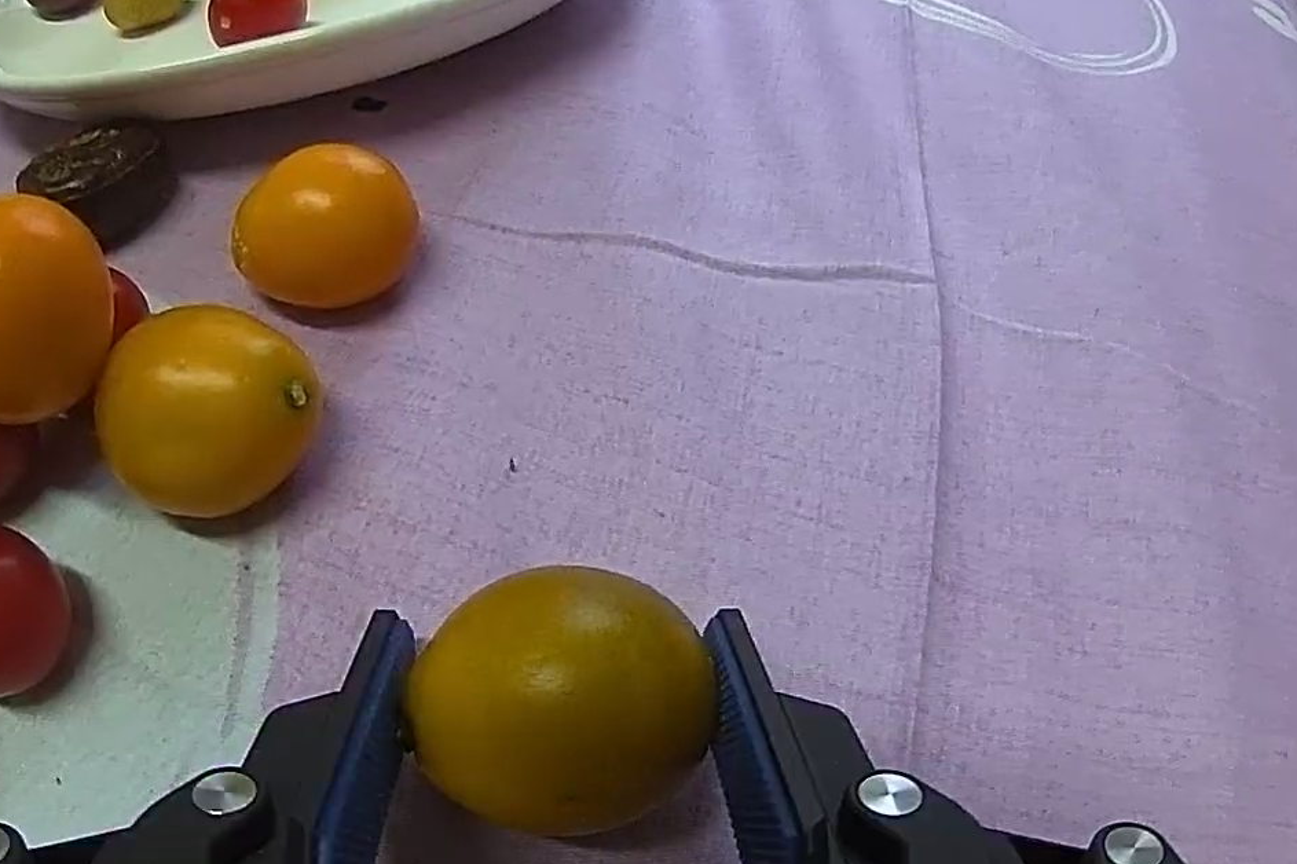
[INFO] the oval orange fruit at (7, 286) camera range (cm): 11.0
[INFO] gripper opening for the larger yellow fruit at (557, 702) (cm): 3.6
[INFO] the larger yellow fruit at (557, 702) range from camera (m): 0.094
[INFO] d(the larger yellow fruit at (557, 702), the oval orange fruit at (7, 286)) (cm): 10.2
